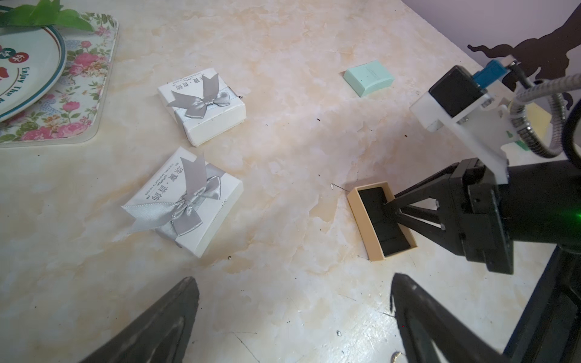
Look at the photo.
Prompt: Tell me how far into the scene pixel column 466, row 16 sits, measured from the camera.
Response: 535mm.

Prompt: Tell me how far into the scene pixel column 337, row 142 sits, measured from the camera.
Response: 299mm.

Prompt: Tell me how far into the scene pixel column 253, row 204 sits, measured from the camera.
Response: 234mm.

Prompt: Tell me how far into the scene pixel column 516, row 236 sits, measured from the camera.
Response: 157mm.

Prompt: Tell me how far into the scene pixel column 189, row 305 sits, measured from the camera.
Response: 89mm.

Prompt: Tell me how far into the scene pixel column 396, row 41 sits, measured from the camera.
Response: 464mm.

